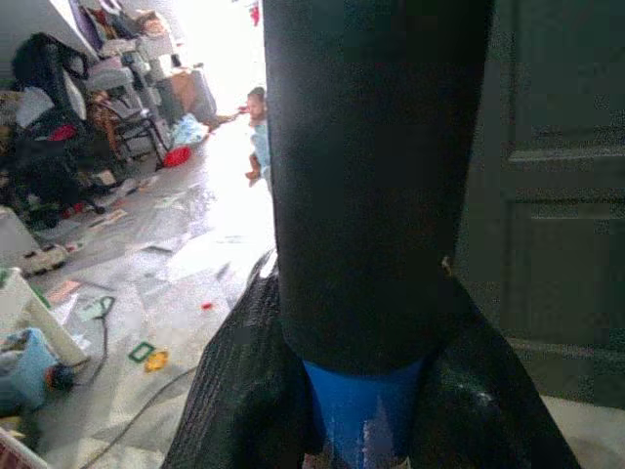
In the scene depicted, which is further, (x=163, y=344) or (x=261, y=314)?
(x=163, y=344)

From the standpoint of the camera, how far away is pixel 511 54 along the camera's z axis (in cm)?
56.0

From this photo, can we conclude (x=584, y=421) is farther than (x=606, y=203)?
Yes

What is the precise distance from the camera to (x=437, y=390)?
61 millimetres

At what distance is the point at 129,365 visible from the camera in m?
1.337

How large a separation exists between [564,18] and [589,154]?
0.664 feet

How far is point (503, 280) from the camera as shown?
2.547ft

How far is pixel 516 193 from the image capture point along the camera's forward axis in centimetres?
67.2

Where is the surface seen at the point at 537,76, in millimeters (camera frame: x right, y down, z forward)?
(318, -216, 564)

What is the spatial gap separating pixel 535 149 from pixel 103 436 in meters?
1.295

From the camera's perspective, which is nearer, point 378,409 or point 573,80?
point 378,409

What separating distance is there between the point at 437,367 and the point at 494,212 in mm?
711

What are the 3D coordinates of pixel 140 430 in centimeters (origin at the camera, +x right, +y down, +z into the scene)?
(-49.2, 57.0, 111.5)

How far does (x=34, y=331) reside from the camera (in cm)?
134.6

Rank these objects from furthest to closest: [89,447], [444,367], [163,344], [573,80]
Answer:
[163,344]
[89,447]
[573,80]
[444,367]

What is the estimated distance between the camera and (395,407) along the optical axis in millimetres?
63

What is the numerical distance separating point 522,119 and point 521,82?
56mm

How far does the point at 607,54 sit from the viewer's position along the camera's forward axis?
1.720 ft

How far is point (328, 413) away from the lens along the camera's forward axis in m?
0.064

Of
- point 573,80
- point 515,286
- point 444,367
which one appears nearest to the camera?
point 444,367

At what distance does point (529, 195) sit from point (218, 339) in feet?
2.337

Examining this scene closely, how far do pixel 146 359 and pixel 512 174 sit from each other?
1.253 m

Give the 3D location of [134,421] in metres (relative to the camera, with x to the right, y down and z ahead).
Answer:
(-0.521, 0.559, 1.143)
